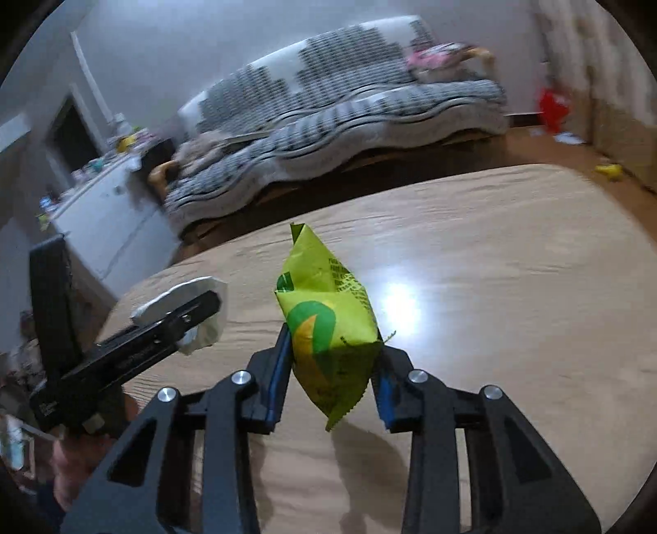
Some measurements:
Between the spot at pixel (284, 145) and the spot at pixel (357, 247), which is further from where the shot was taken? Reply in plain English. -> The spot at pixel (284, 145), it's more distant.
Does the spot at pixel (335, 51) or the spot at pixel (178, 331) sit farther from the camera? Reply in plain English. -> The spot at pixel (335, 51), it's more distant.
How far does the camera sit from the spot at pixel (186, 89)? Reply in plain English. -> It's roughly 119.9 centimeters from the lens.
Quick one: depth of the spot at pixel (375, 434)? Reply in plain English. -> Around 17.1 centimeters.
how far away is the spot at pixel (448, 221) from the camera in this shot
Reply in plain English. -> Depth: 30.4 centimeters.
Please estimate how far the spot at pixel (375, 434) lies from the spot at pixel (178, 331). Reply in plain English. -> 16.7 centimeters or so.
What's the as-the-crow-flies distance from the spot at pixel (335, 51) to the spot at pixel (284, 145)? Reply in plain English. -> Straight line: 77.2 centimeters.
